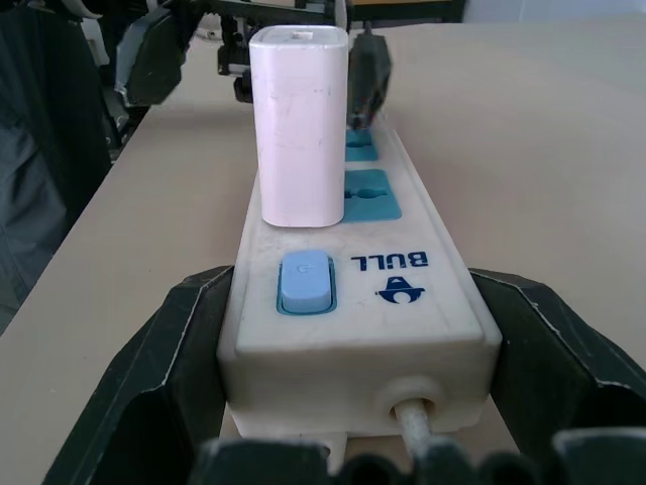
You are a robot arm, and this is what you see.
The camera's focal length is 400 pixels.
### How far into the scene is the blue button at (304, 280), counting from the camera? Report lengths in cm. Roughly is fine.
8

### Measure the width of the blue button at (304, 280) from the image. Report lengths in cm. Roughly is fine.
1

